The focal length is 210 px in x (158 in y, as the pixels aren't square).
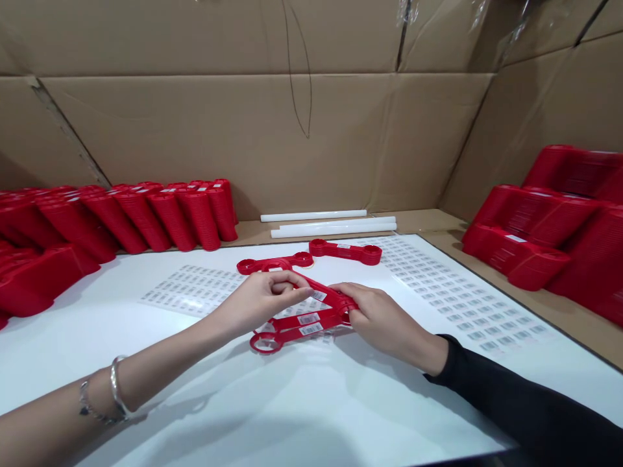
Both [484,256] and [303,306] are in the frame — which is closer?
[303,306]

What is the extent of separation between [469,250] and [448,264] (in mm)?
75

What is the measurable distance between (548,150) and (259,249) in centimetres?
60.0

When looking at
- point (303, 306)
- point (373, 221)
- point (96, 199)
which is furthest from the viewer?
point (373, 221)

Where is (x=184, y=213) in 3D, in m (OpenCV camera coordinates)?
(-0.274, -0.058, 0.441)

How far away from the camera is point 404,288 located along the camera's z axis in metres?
0.364

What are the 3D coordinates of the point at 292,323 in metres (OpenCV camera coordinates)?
(-0.024, 0.147, 0.260)

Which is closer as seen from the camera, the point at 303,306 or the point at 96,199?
the point at 303,306

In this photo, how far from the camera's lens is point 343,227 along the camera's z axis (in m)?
0.550

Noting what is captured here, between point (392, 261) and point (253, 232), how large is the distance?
369mm

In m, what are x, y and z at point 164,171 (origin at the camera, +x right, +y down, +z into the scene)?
(-0.380, -0.214, 0.520)

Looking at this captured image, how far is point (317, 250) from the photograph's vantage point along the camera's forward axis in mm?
450

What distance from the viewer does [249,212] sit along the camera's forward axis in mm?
621

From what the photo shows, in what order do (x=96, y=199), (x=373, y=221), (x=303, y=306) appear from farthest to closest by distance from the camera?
(x=373, y=221)
(x=96, y=199)
(x=303, y=306)

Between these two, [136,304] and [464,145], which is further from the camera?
[464,145]

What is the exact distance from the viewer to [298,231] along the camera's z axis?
0.533 meters

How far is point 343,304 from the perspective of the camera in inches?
9.82

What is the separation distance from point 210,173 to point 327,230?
363 mm

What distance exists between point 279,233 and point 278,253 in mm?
87

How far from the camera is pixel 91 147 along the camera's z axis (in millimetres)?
460

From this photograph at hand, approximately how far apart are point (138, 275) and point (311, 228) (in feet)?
1.278

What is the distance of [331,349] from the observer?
0.863 ft

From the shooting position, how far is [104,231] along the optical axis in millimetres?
441
